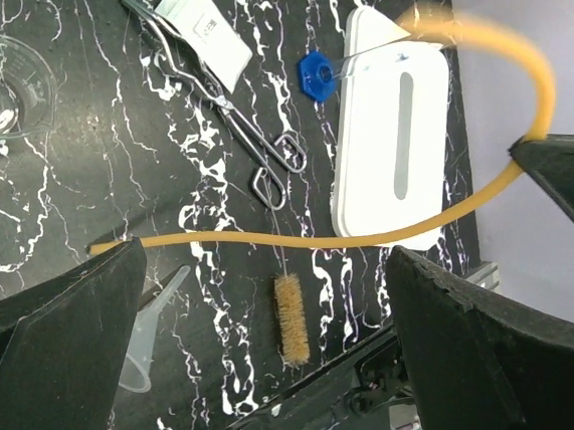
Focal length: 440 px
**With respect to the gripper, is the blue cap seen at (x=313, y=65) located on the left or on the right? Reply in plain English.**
Hmm, right.

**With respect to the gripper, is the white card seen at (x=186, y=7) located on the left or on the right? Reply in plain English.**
Hmm, left.

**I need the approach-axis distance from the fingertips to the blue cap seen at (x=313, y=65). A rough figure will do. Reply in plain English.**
Looks like 34 cm.

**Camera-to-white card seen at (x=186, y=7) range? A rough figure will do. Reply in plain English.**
It's 37 cm away.

